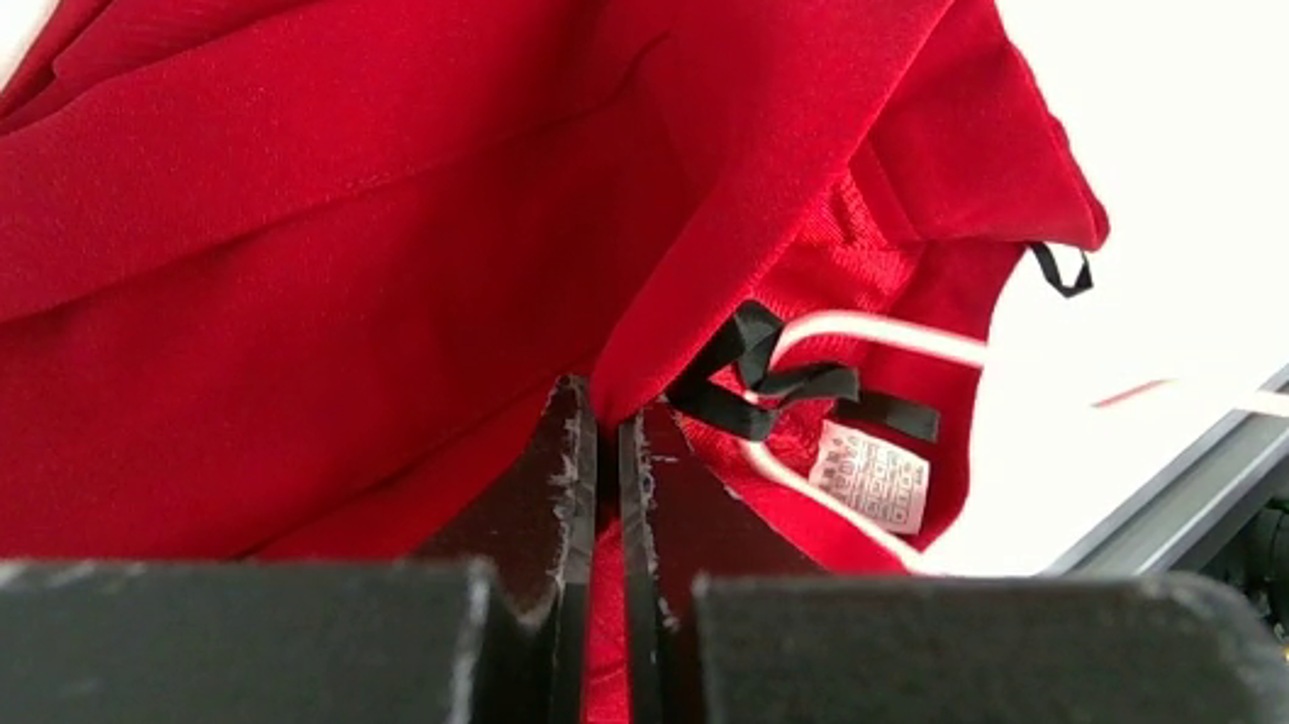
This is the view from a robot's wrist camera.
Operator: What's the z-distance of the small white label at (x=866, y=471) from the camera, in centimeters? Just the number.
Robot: 26.2
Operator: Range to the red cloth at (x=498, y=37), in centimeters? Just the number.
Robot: 19.3
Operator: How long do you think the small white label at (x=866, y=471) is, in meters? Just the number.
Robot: 0.031
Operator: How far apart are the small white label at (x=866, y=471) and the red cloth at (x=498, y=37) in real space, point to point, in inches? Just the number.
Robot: 6.0
